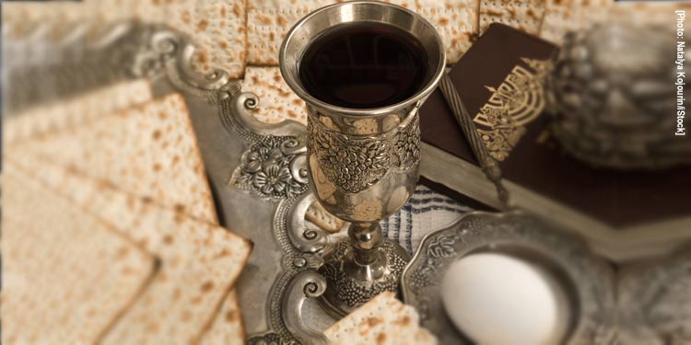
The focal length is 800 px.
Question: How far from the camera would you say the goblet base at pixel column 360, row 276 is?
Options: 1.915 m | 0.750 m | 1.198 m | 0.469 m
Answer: 0.469 m

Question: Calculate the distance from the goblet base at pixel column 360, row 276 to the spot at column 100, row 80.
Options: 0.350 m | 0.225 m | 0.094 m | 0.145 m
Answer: 0.225 m

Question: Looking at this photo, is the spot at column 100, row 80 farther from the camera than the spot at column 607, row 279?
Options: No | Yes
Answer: No

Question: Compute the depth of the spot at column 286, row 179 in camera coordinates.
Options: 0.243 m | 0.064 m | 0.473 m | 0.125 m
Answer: 0.473 m

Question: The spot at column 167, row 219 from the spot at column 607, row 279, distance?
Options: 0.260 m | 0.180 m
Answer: 0.180 m

